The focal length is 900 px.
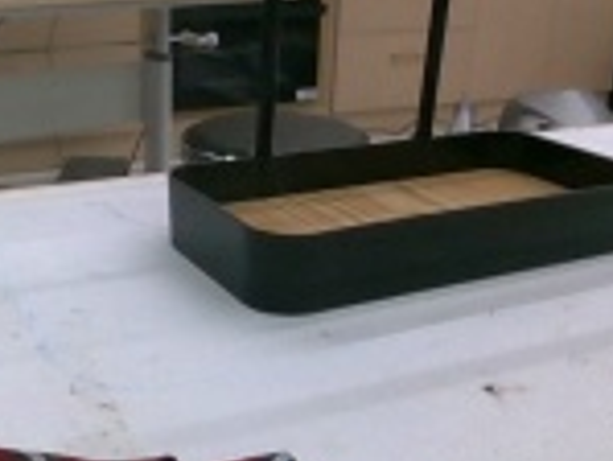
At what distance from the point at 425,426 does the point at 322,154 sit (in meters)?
0.19

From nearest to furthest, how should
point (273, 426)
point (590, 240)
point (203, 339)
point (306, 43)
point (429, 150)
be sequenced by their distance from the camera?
point (273, 426), point (203, 339), point (590, 240), point (429, 150), point (306, 43)

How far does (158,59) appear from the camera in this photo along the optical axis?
6.719 feet

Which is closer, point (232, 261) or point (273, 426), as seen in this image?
point (273, 426)

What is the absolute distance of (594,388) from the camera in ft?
0.94

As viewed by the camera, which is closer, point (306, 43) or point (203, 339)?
point (203, 339)

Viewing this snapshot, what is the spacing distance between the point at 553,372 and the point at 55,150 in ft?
8.25

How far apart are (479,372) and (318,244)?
0.222ft

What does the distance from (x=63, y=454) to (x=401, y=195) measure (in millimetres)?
246

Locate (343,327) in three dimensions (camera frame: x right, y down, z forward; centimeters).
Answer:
(1.2, 3.3, 31.4)

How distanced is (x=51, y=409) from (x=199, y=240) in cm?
11.5

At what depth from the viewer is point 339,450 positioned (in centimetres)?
24.2

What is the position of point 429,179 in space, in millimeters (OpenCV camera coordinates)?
(59, -26, 453)

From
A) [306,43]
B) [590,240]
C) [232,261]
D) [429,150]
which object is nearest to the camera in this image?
[232,261]

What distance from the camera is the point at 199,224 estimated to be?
13.65 inches

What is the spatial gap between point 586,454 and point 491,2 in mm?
3309

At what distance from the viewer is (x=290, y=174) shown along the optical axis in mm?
416

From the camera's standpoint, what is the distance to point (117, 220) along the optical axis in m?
0.40

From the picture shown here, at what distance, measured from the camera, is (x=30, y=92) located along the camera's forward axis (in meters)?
1.91

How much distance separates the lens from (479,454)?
246 millimetres

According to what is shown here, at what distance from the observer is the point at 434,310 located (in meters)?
0.33

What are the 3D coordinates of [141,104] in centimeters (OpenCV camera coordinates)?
(-40.0, -30.2, 211.6)

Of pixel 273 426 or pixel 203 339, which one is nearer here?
pixel 273 426
